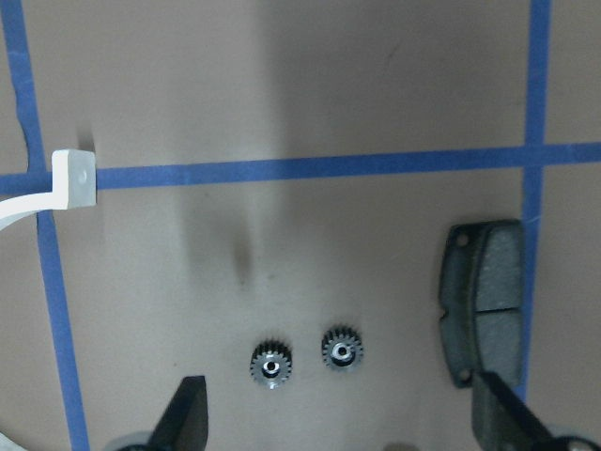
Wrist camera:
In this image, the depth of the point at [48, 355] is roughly 9.0 inches.
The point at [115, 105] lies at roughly 8.1 inches from the camera.
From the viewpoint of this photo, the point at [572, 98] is 8.3 inches away.
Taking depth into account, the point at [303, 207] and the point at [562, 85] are 5.4 inches apart.
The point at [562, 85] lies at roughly 8.3 inches from the camera.
